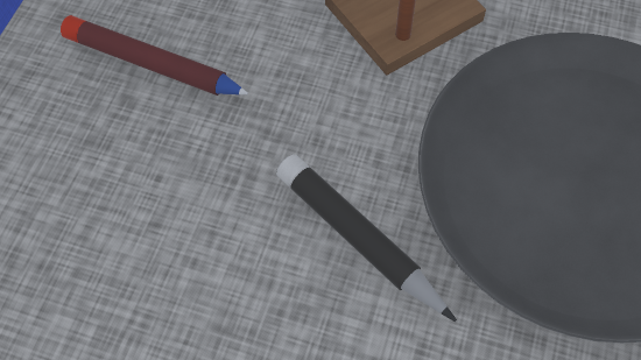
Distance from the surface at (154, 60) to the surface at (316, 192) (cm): 15.3
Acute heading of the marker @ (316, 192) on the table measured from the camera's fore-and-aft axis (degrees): 42
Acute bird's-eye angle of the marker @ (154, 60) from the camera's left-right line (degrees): 24
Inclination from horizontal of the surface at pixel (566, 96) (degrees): 0
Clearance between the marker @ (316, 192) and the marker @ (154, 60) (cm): 5.9
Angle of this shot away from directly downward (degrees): 28
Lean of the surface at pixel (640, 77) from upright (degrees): 61
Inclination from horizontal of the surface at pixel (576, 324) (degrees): 32
